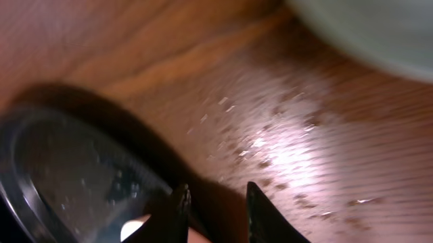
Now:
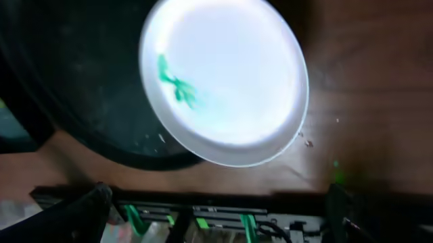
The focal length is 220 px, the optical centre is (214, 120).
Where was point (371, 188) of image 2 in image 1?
out of view
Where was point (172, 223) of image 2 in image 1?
out of view
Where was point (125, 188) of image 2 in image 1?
out of view
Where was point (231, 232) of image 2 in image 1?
out of view
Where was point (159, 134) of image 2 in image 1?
out of view
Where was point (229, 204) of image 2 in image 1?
out of view
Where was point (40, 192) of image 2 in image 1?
out of view
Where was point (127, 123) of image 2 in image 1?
out of view
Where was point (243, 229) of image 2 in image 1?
out of view
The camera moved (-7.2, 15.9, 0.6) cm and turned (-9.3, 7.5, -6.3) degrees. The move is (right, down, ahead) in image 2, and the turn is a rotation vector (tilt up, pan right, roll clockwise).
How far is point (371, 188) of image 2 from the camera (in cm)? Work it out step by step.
In image 1: out of view, so can't triangulate
Depth: about 26.3 cm
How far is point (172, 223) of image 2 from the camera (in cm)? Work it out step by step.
In image 1: out of view, so can't triangulate
Depth: about 41.2 cm
